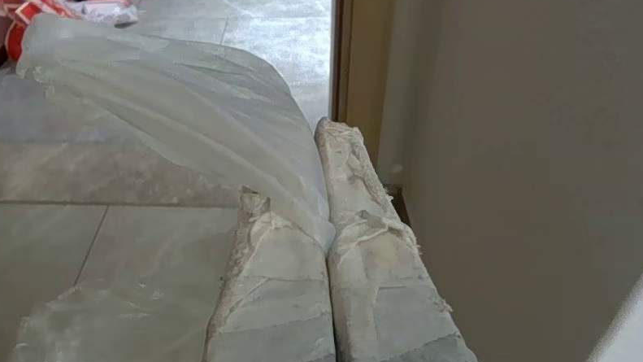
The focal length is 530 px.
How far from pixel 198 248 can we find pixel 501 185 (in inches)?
27.61

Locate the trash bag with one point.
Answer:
[182, 99]

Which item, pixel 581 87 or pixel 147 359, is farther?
pixel 147 359

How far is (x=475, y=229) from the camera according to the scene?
709 mm

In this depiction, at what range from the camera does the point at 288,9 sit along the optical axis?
209.0cm

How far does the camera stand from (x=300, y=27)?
1.957 metres

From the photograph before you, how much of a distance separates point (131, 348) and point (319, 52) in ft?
3.925

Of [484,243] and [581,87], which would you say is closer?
[581,87]

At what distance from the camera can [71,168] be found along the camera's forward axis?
1.308 m

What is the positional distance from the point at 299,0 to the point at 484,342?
176.4 centimetres

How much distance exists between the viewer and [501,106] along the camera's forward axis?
61.0 cm

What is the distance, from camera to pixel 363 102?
1.027m

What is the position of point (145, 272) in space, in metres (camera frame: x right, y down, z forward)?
(-0.365, 0.190, 1.062)

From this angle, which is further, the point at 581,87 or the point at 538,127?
the point at 538,127

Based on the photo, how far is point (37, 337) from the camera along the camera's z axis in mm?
932

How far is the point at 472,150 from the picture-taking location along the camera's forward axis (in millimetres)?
711

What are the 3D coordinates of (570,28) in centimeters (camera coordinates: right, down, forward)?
(20.6, -12.7, 46.1)

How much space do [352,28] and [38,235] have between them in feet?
2.682
